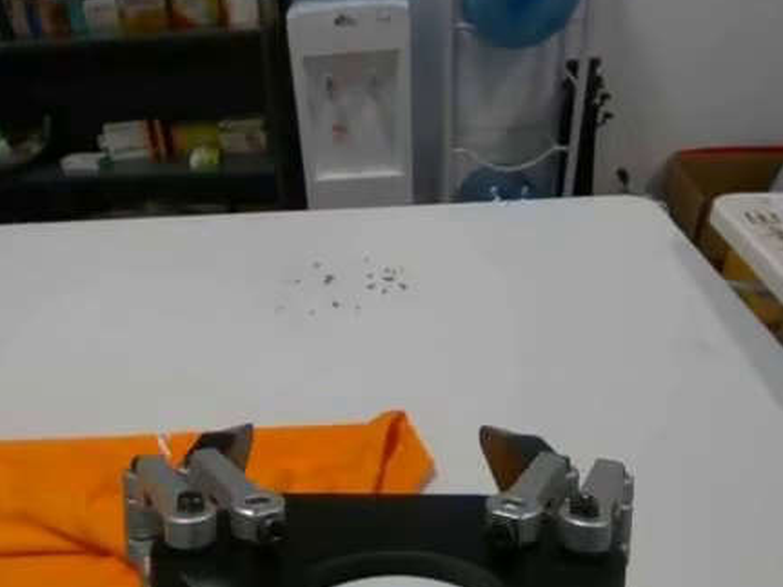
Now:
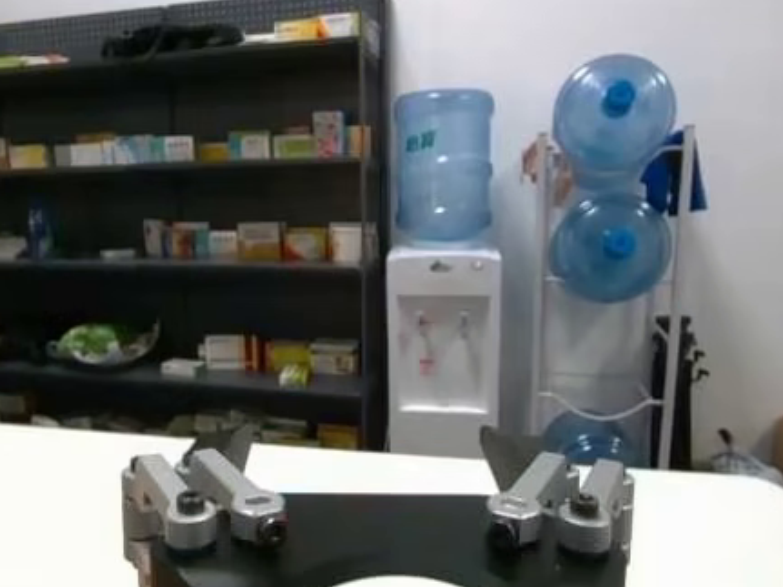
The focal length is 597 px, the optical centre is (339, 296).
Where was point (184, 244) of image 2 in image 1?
[55, 18]
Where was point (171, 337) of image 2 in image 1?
[65, 130]
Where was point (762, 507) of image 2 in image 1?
[636, 220]
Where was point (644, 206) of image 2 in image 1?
out of view
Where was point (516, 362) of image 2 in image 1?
[430, 122]
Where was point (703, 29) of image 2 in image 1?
out of view
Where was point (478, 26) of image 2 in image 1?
out of view
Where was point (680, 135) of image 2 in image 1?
out of view
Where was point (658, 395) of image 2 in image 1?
[564, 140]
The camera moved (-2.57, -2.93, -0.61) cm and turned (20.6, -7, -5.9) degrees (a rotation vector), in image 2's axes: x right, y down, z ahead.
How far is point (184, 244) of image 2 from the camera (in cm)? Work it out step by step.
In image 1: (55, 18)
Lens distortion: small
Without the rotation = (55, 18) rotated by (-20.6, 7, 5.9) degrees = (178, 237)
Disparity in y = 237 - 244 = -7 px, too small to triangulate
Depth ≈ 204.9 cm
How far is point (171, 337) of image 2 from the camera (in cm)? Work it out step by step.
In image 1: (65, 130)
Lens distortion: small
Without the rotation = (65, 130) rotated by (-20.6, 7, 5.9) degrees = (164, 330)
Disparity in x = 164 - 171 = -7 px, too small to triangulate
Depth ≈ 220.3 cm
